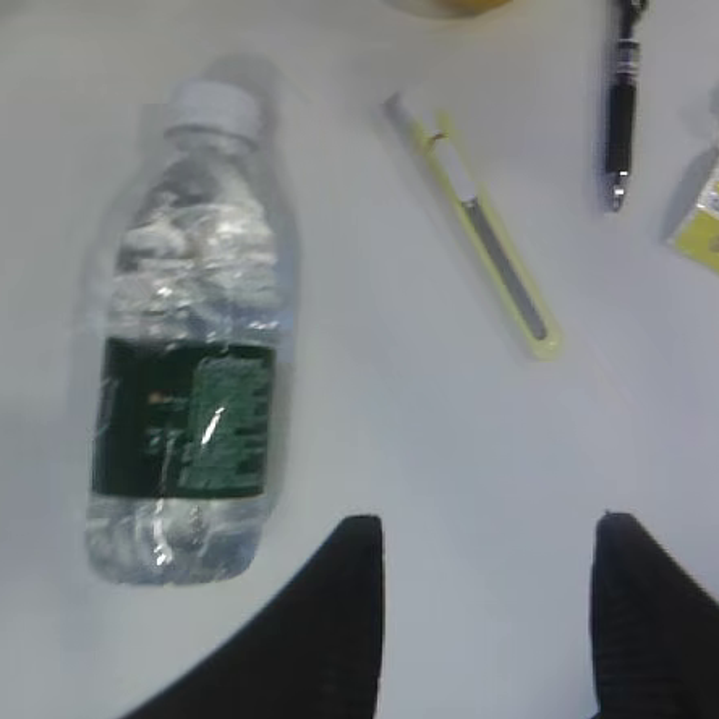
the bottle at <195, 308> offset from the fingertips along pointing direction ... 16.4 centimetres
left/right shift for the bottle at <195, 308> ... Left by 10.1 centimetres
